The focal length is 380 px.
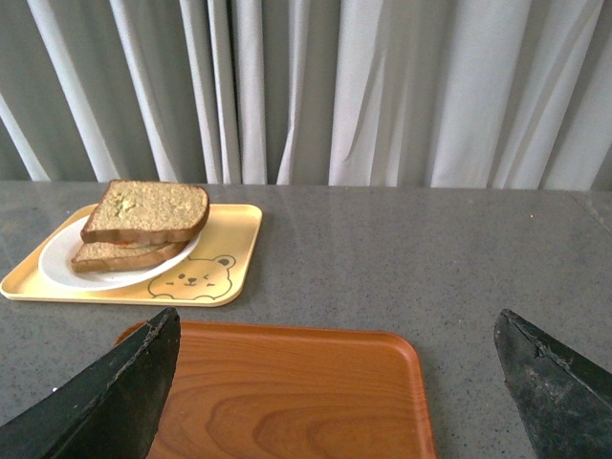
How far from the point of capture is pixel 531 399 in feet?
0.277

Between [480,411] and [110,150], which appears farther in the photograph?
[110,150]

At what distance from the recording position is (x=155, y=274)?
0.456 metres

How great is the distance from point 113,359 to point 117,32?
2.217 feet

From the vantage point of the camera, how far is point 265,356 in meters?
0.380

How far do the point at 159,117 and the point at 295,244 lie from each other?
338 mm

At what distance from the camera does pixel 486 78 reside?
1.797 feet

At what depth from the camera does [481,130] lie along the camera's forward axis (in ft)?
1.945

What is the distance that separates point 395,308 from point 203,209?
0.265 m

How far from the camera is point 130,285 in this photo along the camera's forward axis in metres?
0.447

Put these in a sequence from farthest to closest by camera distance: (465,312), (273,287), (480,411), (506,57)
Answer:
1. (506,57)
2. (273,287)
3. (465,312)
4. (480,411)

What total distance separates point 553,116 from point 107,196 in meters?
0.660

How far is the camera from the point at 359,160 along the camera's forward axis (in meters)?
0.647

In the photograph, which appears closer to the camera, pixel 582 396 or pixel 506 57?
pixel 582 396

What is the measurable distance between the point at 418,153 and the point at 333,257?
0.890 ft

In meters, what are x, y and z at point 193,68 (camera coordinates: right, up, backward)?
(-0.172, 0.253, -0.579)

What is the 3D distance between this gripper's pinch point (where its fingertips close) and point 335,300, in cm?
35.2

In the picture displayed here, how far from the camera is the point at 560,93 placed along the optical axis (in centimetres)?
55.4

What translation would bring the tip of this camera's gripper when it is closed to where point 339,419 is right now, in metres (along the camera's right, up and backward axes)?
(0.021, -0.136, -0.223)

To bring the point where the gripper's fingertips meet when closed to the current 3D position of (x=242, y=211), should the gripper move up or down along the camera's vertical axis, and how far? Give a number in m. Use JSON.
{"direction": "up", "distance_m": 0.058}

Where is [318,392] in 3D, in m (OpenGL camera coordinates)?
(0.011, -0.144, -0.345)

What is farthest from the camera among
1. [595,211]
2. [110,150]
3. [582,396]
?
[110,150]

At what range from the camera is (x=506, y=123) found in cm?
59.4

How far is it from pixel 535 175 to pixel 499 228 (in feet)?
0.477

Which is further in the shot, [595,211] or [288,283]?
[595,211]

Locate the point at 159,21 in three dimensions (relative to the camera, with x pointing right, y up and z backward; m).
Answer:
(-0.226, 0.327, -0.581)

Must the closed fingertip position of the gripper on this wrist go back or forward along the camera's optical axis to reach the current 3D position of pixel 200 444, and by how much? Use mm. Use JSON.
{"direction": "forward", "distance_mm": 207}
